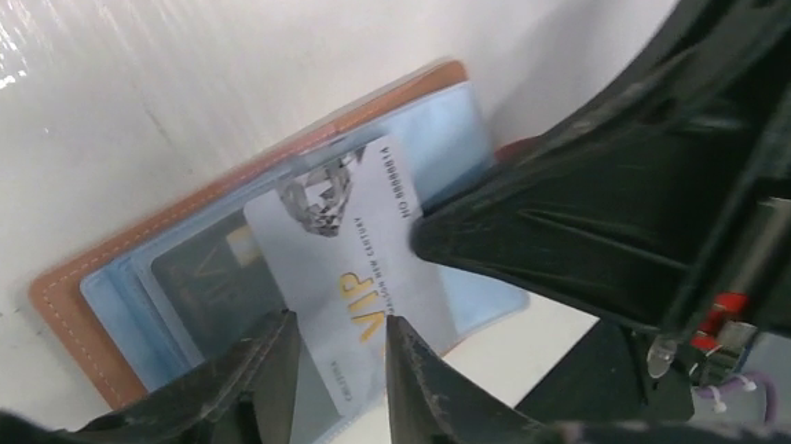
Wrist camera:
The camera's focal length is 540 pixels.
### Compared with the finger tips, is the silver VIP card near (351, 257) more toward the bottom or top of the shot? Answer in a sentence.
The silver VIP card near (351, 257) is closer to the top edge than the finger tips.

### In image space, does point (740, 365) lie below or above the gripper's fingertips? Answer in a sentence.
Point (740, 365) appears below the gripper's fingertips in the photo.

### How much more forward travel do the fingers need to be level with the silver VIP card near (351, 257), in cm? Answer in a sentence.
The axial distance from the jaws to the silver VIP card near (351, 257) is 3.0 centimetres.

